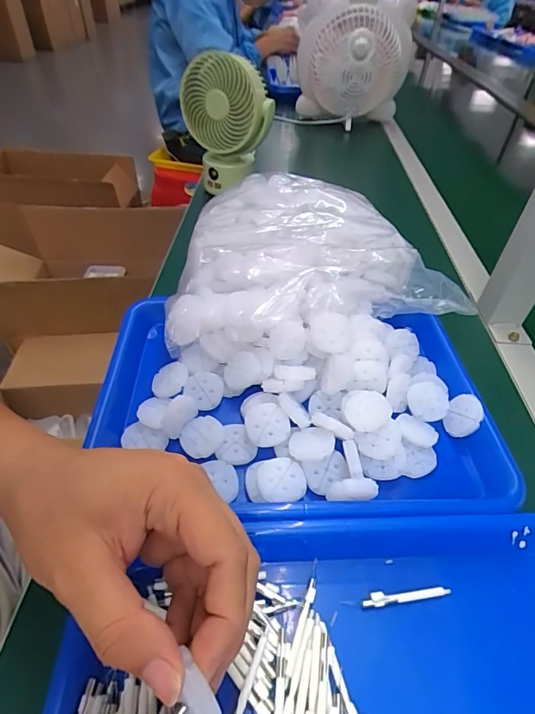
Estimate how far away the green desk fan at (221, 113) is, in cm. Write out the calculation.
Opposite edges: (207, 50), (245, 177)
Actual size ≈ 20.3 cm
Size in the image = √((245 − 207)² + (177 − 50)²) = 133 px
Focal length ≈ 410 px
Depth = focal length × actual size / size in the image = 410 × 20.3 / 133 = 62.6 cm
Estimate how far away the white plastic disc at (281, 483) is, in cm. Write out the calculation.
Opposite edges: (256, 480), (306, 480)
Actual size ≈ 3.8 cm
Size in the image = 306 − 256 = 50 px
Depth = focal length × actual size / size in the image = 410 × 3.8 / 50 = 31.2 cm
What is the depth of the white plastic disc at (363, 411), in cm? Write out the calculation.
Opposite edges: (341, 411), (392, 411)
Actual size ≈ 4.2 cm
Size in the image = 392 − 341 = 51 px
Depth = focal length × actual size / size in the image = 410 × 4.2 / 51 = 33.8 cm
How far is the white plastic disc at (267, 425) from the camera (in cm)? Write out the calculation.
Opposite edges: (244, 425), (290, 425)
Actual size ≈ 3.8 cm
Size in the image = 290 − 244 = 46 px
Depth = focal length × actual size / size in the image = 410 × 3.8 / 46 = 33.9 cm
